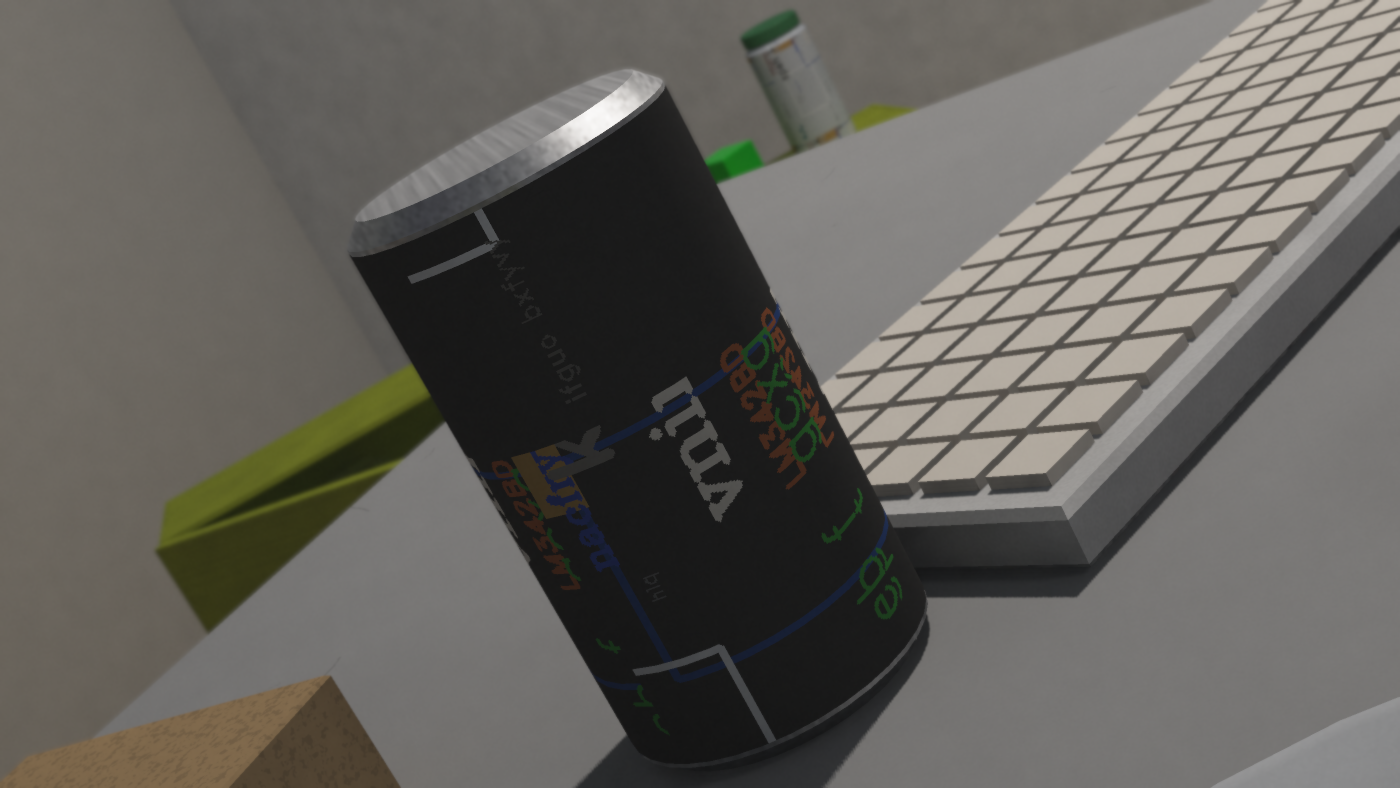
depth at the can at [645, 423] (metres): 0.335
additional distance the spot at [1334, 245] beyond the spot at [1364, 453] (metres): 0.069
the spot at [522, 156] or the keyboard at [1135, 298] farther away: keyboard at [1135, 298]
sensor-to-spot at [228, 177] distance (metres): 3.879
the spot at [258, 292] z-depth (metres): 3.873
